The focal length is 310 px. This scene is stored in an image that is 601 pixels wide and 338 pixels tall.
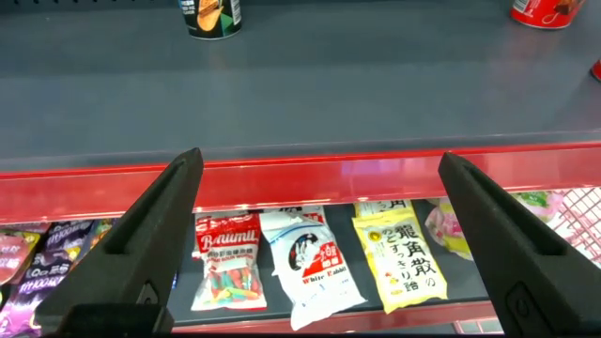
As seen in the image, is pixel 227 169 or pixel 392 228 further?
pixel 392 228

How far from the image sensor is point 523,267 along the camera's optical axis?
3.05 inches

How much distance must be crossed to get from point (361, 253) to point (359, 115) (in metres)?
0.403

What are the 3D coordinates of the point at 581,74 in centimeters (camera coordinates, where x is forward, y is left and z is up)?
(27.8, -25.4, 8.9)

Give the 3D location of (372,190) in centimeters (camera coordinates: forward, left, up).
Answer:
(22.6, -5.2, -1.2)

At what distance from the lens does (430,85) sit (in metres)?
0.265

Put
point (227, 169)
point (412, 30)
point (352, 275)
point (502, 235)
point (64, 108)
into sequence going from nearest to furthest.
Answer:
1. point (502, 235)
2. point (227, 169)
3. point (64, 108)
4. point (412, 30)
5. point (352, 275)

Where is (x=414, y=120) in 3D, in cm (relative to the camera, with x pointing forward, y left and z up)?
(23.5, -8.7, 4.0)

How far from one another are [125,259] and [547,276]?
100 mm

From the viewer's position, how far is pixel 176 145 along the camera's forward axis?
22.2 cm

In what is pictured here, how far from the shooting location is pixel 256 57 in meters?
0.306

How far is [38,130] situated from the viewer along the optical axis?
237 mm

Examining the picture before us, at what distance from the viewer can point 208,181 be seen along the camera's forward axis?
8.51 inches

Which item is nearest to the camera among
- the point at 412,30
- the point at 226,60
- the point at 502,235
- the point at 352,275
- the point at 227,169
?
the point at 502,235

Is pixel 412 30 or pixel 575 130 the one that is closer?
pixel 575 130

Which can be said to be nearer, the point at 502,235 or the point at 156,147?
the point at 502,235

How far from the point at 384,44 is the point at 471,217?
0.269m

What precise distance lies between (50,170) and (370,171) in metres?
0.223

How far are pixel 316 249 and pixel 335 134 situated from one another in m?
0.342

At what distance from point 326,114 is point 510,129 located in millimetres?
137

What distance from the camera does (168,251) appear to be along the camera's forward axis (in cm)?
9.3

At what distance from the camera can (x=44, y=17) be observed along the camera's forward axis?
0.385 metres

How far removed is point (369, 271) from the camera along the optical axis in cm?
56.2
